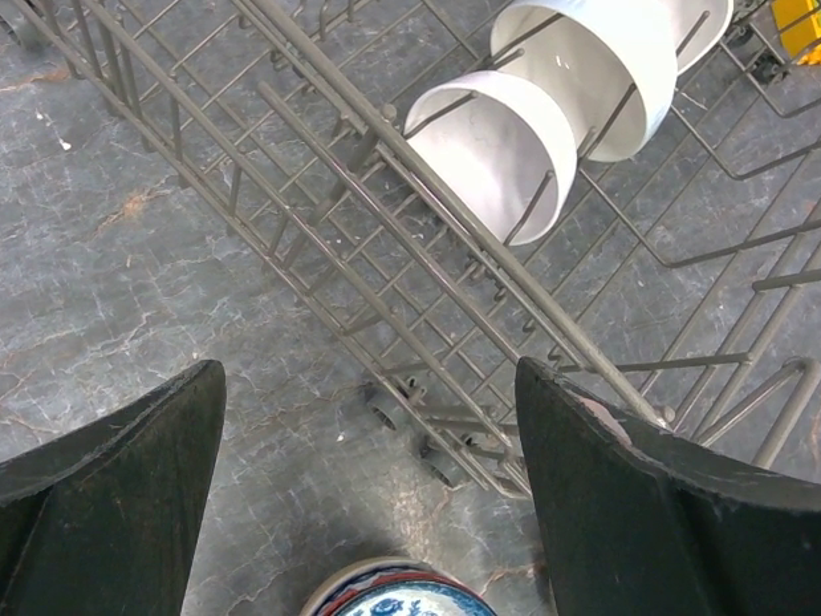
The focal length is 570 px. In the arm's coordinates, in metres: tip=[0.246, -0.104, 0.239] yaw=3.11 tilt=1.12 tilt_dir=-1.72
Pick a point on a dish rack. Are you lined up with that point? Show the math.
Dish rack: at (261, 75)
Going straight down, the gripper lands at: (285, 408)
Offset right in the image ≈ -0.023 m
Offset up in the image ≈ 0.232 m
Image right, in the arm's axes = (cos(yaw), sin(yaw)) = (cos(3.11), sin(3.11)) = (-1.000, 0.032)
Image up, in the arm's axes = (-sin(yaw), cos(yaw)) = (-0.032, -1.000)
Move = offset right × image right + offset up × image up = -0.023 × (-1.000, 0.032) + 0.232 × (-0.032, -1.000) = (0.016, -0.233) m
Target = tip + move = (0.246, -0.104) + (0.016, -0.233) = (0.262, -0.337) m
Distance to move = √(0.016² + (-0.233)²) = 0.234 m
Lined up (within 0.02 m)? 0.234 ≥ 0.02, so no
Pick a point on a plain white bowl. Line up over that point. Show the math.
Plain white bowl: at (492, 144)
Going straight down, the gripper lands at: (285, 408)
Offset right in the image ≈ 0.122 m
Offset up in the image ≈ 0.165 m
Image right, in the arm's axes = (cos(yaw), sin(yaw)) = (cos(3.11), sin(3.11)) = (-1.000, 0.032)
Image up, in the arm's axes = (-sin(yaw), cos(yaw)) = (-0.032, -1.000)
Move = offset right × image right + offset up × image up = 0.122 × (-1.000, 0.032) + 0.165 × (-0.032, -1.000) = (-0.127, -0.161) m
Target = tip + move = (0.246, -0.104) + (-0.127, -0.161) = (0.119, -0.265) m
Distance to move = √((-0.127)² + (-0.161)²) = 0.205 m
Already lined up (within 0.02 m)? 0.205 ≥ 0.02, so no
